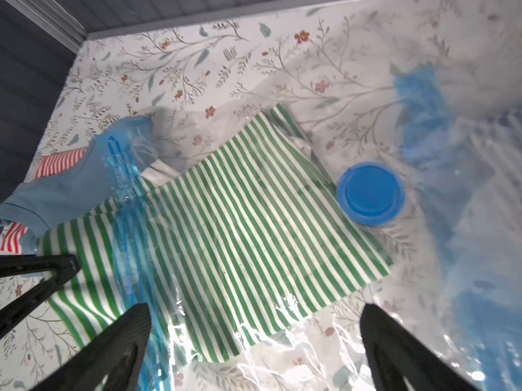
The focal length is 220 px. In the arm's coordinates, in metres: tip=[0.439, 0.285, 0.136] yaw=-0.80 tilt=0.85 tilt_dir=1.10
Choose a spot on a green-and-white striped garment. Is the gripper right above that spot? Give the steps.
Green-and-white striped garment: pixel (254, 246)
Going straight down, the gripper lands at: (305, 293)
Offset right in the picture ≈ -0.049 m
Offset up in the picture ≈ 0.042 m
Picture right, in the arm's axes = (cos(yaw), sin(yaw)) = (cos(-0.80), sin(-0.80)) = (0.697, -0.717)
Picture up, in the arm's axes = (-sin(yaw), cos(yaw)) = (0.717, 0.697)
Move = offset right * picture right + offset up * picture up = -0.049 * (0.697, -0.717) + 0.042 * (0.717, 0.697) = (-0.004, 0.064) m
New position = tip + move = (0.439, 0.285) + (-0.004, 0.064) = (0.435, 0.349) m
Distance to move = sqrt((-0.004)^2 + 0.064^2) = 0.064 m
Lined up (within 0.02 m)? 0.064 >= 0.02, so no
